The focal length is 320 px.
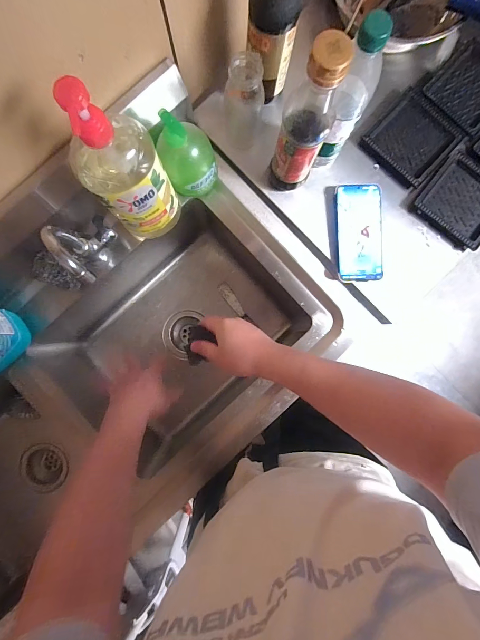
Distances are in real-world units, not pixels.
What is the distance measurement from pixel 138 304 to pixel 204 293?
6.60 inches

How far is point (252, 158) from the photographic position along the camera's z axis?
63.4cm

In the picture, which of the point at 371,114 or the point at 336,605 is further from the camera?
the point at 371,114

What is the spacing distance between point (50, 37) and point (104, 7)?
7.6 cm

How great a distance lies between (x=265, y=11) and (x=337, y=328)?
47.1 centimetres

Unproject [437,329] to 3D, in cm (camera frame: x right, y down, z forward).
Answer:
(100.8, 5.0, 161.1)

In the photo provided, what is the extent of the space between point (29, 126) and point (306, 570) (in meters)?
0.577

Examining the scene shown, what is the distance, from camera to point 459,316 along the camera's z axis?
1589 millimetres

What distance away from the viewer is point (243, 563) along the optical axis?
29.5cm

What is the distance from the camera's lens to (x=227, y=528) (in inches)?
14.08

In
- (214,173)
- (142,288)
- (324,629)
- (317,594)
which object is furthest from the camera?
(142,288)

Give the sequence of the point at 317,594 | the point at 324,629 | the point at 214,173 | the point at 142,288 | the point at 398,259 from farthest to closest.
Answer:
the point at 398,259 > the point at 142,288 > the point at 214,173 > the point at 317,594 > the point at 324,629

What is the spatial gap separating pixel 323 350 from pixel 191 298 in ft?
1.249

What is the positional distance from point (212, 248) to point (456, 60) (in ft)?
1.939

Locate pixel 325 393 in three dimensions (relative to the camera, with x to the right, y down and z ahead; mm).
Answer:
(104, 89, 381)

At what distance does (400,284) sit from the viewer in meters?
1.615

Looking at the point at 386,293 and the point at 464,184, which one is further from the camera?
the point at 386,293

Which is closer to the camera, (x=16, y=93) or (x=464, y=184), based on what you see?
(x=16, y=93)

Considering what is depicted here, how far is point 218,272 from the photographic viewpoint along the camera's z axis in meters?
0.797

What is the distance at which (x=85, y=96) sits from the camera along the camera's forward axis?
303 mm

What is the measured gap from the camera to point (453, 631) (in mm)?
162

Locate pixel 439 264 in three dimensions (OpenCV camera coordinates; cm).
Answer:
(99.4, -27.8, 157.6)

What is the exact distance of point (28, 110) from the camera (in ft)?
1.311
